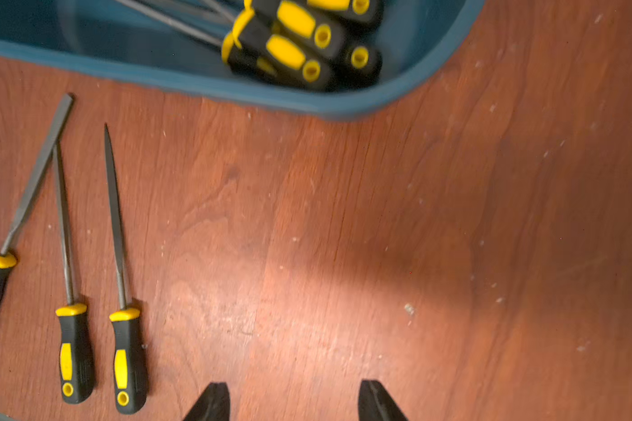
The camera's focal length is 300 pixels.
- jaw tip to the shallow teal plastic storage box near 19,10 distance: 24.2 cm
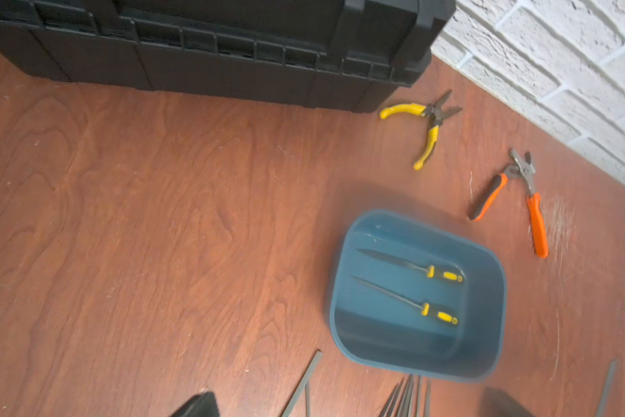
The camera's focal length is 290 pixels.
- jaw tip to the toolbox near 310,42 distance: 29.2 cm
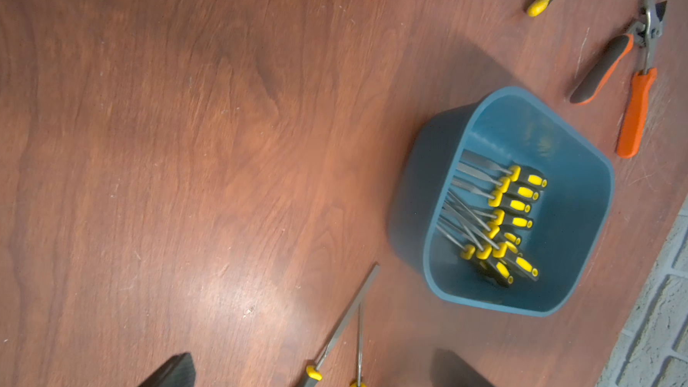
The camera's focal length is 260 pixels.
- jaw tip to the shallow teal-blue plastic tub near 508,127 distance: 27.8 cm
